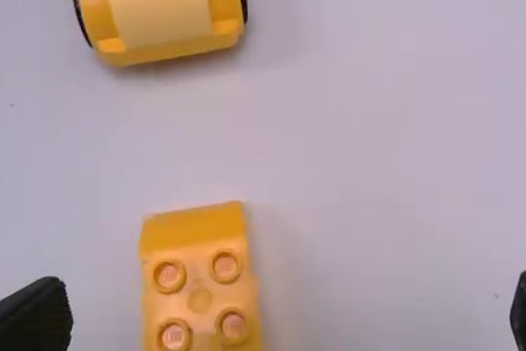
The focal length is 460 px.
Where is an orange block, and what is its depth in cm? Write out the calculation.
Pixel: (199, 240)
Edges: (142, 312), (258, 304)
Size in the image = √((258 - 142)² + (312 - 304)²) = 116 px
True size ≈ 3.2 cm
Distance from the camera = focal length · true size / size in the image = 460 · 3.2 / 116 = 12.7 cm
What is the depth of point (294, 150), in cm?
17.1
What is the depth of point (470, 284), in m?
0.154
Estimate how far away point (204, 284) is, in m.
0.129
